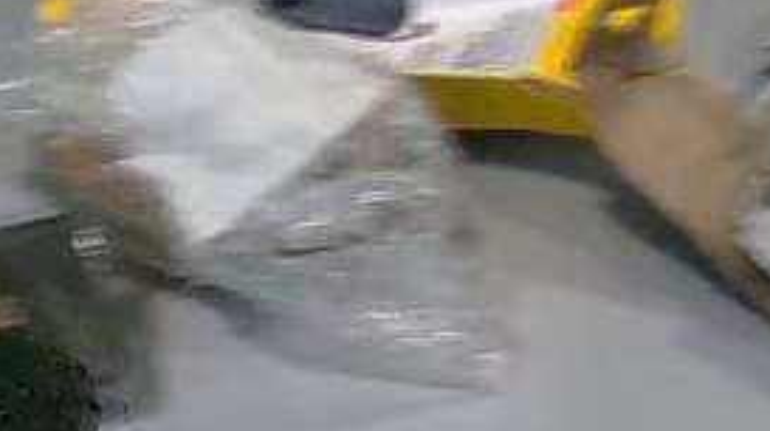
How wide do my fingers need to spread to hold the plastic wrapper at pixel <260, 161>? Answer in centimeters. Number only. 7.1
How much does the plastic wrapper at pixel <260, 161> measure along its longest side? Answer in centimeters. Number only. 13.3
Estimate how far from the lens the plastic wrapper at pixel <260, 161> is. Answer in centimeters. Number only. 26.0
